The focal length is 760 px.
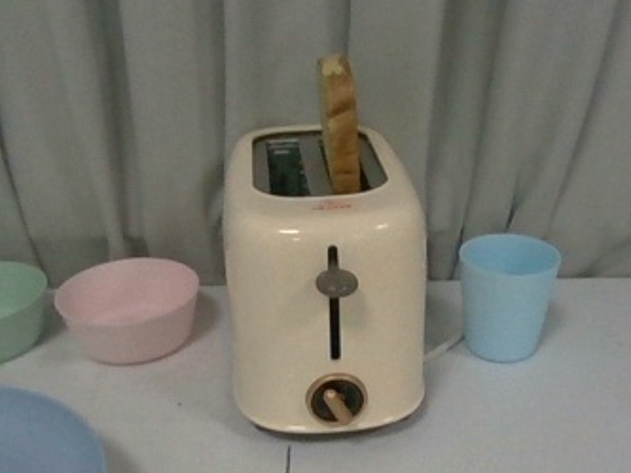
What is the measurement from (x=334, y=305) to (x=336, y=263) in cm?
2.7

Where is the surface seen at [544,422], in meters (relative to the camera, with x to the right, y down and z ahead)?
(0.163, 0.132, 0.525)

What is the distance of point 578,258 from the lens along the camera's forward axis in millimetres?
716

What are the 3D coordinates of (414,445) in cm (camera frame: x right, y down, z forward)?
(6.7, 14.2, 50.1)

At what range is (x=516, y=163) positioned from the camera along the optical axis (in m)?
0.657

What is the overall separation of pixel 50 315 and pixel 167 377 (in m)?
0.162

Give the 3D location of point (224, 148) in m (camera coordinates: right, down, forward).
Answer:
(-0.078, -0.074, 0.659)

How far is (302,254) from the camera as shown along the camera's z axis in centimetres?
44.4

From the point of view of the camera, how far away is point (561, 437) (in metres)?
0.509

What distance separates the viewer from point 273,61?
0.620m

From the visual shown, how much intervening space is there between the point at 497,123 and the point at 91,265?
390 mm

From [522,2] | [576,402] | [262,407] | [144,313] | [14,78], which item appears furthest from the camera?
[144,313]

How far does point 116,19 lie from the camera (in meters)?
0.611

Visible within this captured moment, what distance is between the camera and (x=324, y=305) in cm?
45.4

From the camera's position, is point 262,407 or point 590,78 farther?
point 590,78

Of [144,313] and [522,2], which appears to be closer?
[522,2]

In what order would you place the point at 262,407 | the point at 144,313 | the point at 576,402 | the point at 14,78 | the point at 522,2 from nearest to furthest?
1. the point at 262,407
2. the point at 576,402
3. the point at 522,2
4. the point at 14,78
5. the point at 144,313

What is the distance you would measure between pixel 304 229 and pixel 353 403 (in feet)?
0.395

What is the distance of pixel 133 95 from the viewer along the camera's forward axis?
0.622 metres

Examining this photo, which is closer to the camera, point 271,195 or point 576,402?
point 271,195

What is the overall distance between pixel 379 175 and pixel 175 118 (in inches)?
7.93

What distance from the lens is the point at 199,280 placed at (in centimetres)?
71.6

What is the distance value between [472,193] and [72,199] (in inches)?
13.97
